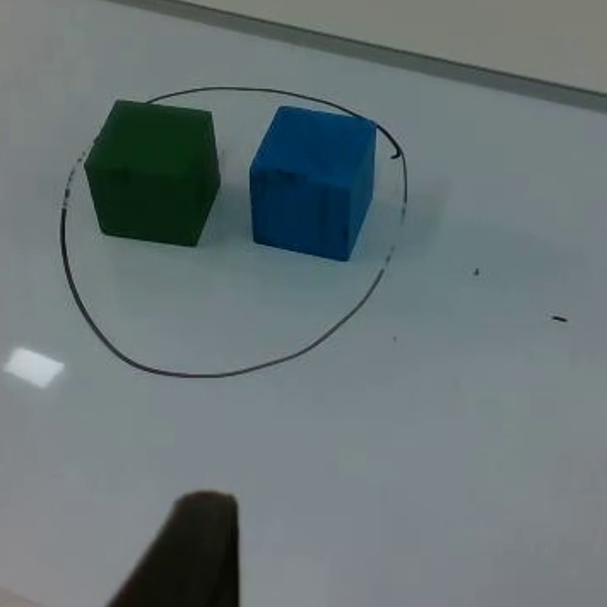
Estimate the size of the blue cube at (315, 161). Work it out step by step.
True size ≈ 6.9 cm
Edge pixels: (297, 251), (325, 112)
Size in the image = √((325 − 297)² + (251 − 112)²) = 142 px
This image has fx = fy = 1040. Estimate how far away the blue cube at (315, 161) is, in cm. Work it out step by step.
Distance = focal length × true size ÷ size in the image = 1040 × 6.9 ÷ 142 = 50.5 cm
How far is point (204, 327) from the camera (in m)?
0.488
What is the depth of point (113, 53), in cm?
63.4
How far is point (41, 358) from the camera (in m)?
0.481
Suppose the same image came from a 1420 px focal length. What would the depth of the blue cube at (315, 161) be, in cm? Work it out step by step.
Distance = focal length × true size ÷ size in the image = 1420 × 6.9 ÷ 142 = 69.0 cm
